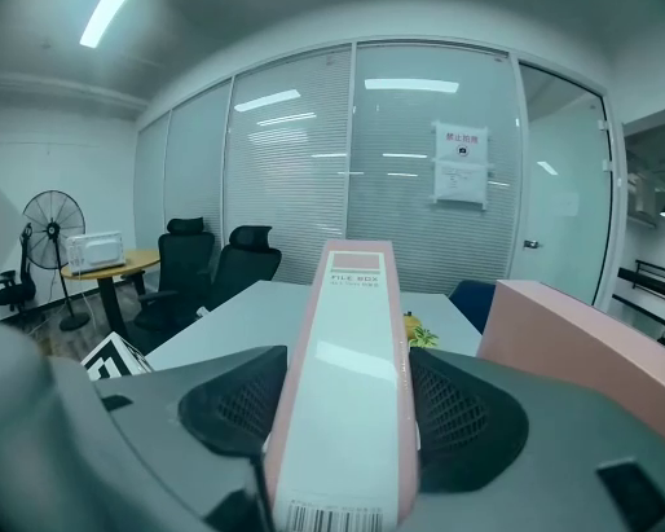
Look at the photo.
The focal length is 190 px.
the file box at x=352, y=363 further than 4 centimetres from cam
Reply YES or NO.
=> YES
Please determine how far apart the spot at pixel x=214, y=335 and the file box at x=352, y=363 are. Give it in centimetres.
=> 64.1 centimetres
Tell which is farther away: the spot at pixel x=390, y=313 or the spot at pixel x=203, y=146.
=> the spot at pixel x=203, y=146
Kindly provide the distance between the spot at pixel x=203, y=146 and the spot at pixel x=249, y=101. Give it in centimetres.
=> 63.7 centimetres
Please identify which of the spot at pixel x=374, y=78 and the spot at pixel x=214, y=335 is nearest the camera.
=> the spot at pixel x=214, y=335
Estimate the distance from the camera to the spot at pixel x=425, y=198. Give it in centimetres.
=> 106.2 centimetres
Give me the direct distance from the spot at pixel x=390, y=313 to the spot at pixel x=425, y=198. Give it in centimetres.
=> 117.6 centimetres
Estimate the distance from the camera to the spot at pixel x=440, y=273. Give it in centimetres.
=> 114.0 centimetres
